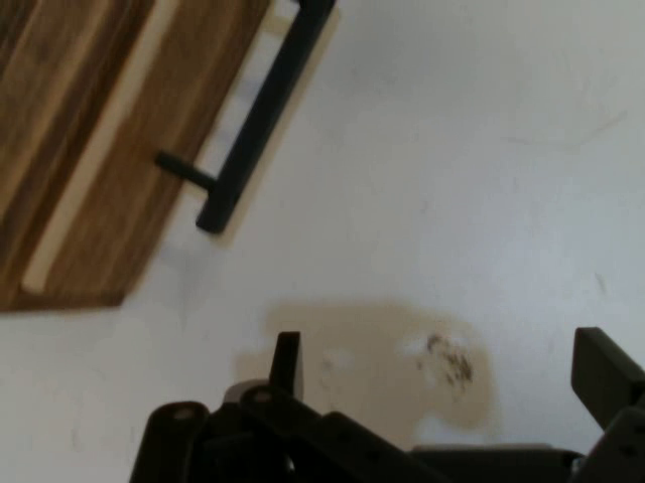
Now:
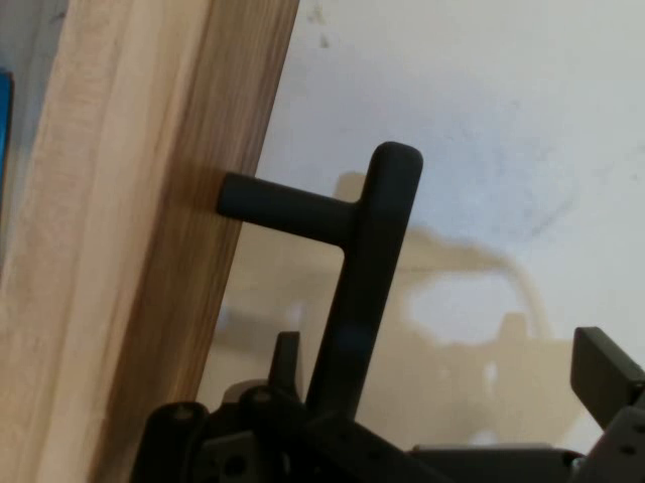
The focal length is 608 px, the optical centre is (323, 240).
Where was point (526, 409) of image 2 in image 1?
[572, 234]
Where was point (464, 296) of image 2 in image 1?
[546, 161]
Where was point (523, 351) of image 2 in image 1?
[577, 199]
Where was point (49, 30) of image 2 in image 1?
out of view
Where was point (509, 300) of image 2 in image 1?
[575, 167]
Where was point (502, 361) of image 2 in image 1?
[562, 204]
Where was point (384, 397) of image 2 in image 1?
[483, 213]
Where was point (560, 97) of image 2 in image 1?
[630, 51]
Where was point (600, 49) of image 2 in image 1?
out of view
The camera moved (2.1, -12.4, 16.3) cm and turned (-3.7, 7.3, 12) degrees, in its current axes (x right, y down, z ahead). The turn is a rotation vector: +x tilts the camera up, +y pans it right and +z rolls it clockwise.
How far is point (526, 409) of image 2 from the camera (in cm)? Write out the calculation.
Match in image 1: (572, 234)
Lens distortion: small
Corrected for the turn = (572, 234) rotated by (3.7, -7.3, -12) degrees = (477, 154)
Shift in y = 154 - 409 = -255 px
Pixels from centre = 154 - 240 = -86 px
Depth = (focal length * move down - pixels from centre * move ahead) / shift = (608 * (-12.4) - (-86) * 16.3) / (-255) = (-7539.2 - (-1401.8)) / (-255) = -6137.4 / (-255) = 24.1 cm
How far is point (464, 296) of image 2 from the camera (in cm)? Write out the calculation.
Match in image 1: (546, 161)
Lens distortion: small
Corrected for the turn = (546, 161) rotated by (3.7, -7.3, -12) degrees = (440, 89)
Shift in y = 89 - 296 = -207 px
Pixels from centre = 89 - 240 = -151 px
Depth = (focal length * move down - pixels from centre * move ahead) / shift = (608 * (-12.4) - (-151) * 16.3) / (-207) = (-7539.2 - (-2461.3)) / (-207) = -5077.9 / (-207) = 24.5 cm
